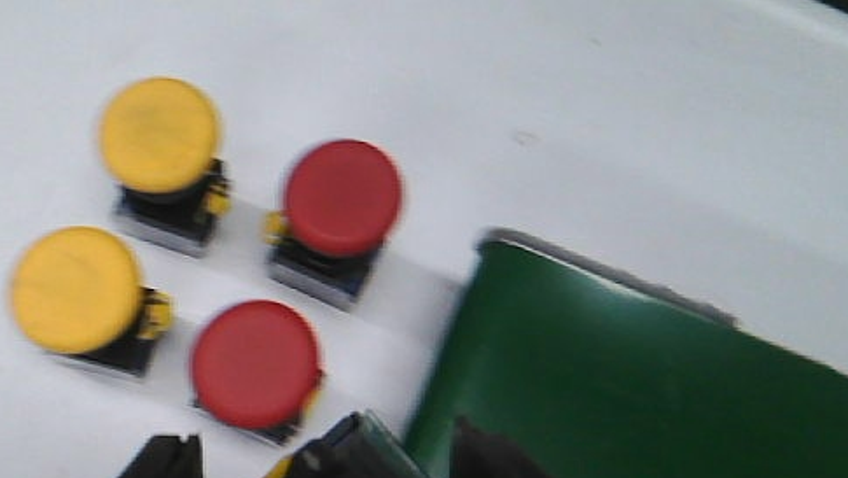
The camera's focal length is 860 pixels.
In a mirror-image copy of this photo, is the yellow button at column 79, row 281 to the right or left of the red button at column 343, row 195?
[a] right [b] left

[a] right

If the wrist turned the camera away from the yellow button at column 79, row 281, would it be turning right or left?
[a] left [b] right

[b] right

